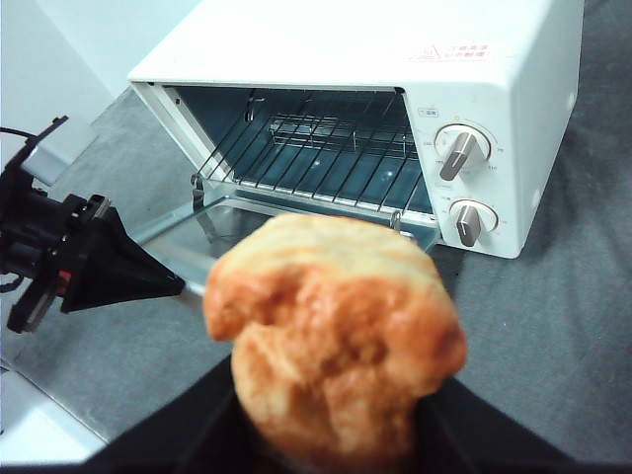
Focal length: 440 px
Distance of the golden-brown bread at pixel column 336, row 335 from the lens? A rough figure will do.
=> 7 centimeters
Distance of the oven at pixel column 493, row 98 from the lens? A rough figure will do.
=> 25 centimeters
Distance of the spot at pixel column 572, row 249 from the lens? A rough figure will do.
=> 39 centimeters
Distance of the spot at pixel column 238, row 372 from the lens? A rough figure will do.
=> 8 centimeters
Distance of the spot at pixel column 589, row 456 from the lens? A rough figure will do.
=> 30 centimeters
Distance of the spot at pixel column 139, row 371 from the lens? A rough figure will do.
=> 47 centimeters
